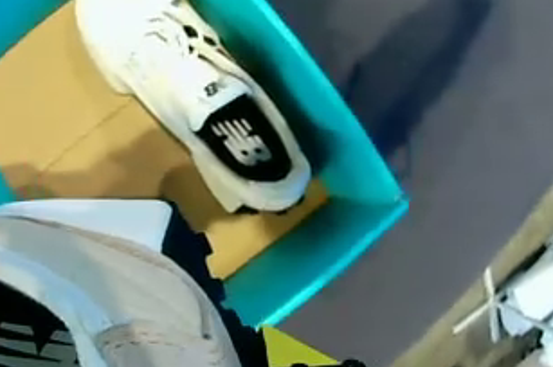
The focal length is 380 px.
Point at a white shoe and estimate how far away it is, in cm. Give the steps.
Position in the image: (154, 47)
Opposite edges: (157, 117), (234, 60)
Size in pixels = √((234 - 157)² + (117 - 60)²) = 96 px
Actual size ≈ 7.6 cm
Depth = focal length × actual size / size in pixels = 380 × 7.6 / 96 = 30.1 cm
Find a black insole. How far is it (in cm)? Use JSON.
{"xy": [238, 132], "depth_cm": 35.1}
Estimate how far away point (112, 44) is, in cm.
30.2
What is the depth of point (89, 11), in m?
0.310
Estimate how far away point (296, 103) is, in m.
0.328
